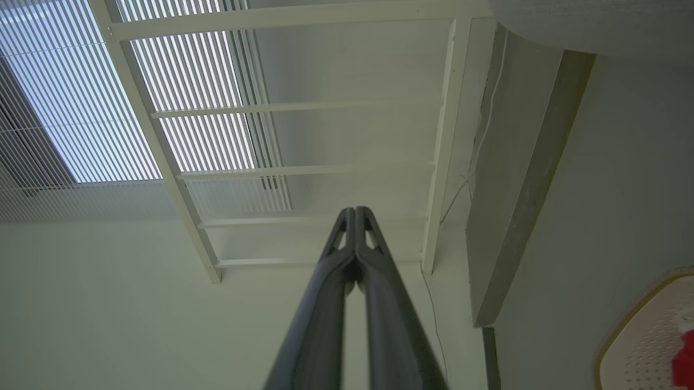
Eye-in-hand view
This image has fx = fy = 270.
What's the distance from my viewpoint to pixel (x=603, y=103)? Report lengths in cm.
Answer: approx. 49.8 centimetres
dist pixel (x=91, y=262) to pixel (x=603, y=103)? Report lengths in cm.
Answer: approx. 182.9 centimetres
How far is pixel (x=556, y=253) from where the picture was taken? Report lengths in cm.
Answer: approx. 65.2 centimetres
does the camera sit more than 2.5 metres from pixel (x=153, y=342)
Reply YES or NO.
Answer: NO
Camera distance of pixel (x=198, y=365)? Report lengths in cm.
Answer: approx. 97.0 centimetres
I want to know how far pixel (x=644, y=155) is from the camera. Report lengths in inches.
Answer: approx. 16.7 inches
